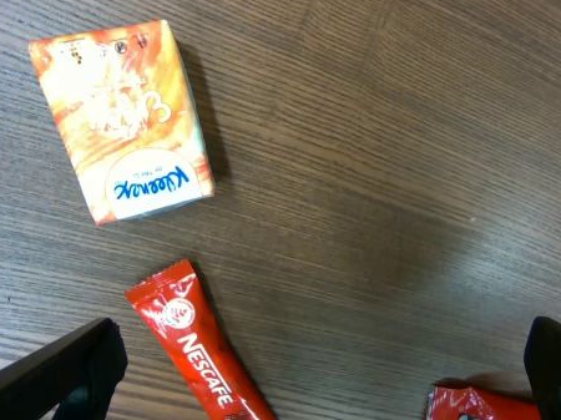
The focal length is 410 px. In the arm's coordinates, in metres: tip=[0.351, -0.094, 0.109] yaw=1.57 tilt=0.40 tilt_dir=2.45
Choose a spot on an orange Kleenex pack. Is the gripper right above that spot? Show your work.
Orange Kleenex pack: pixel (109, 71)
Going straight down, the gripper lands at: (262, 226)
Gap right in the image ≈ -0.061 m
Gap up in the image ≈ 0.071 m
Image right, in the arm's axes = (cos(yaw), sin(yaw)) = (cos(1.57), sin(1.57)) = (0.001, 1.000)
Image up, in the arm's axes = (-sin(yaw), cos(yaw)) = (-1.000, 0.001)
Move = gap right · image right + gap up · image up = -0.061 · (0.001, 1.000) + 0.071 · (-1.000, 0.001) = (-0.071, -0.061) m
New position = tip + move = (0.351, -0.094) + (-0.071, -0.061) = (0.280, -0.155) m
Distance to move = √((-0.071)² + (-0.061)²) = 0.094 m
Lined up (within 0.02 m)? 0.094 ≥ 0.02, so no
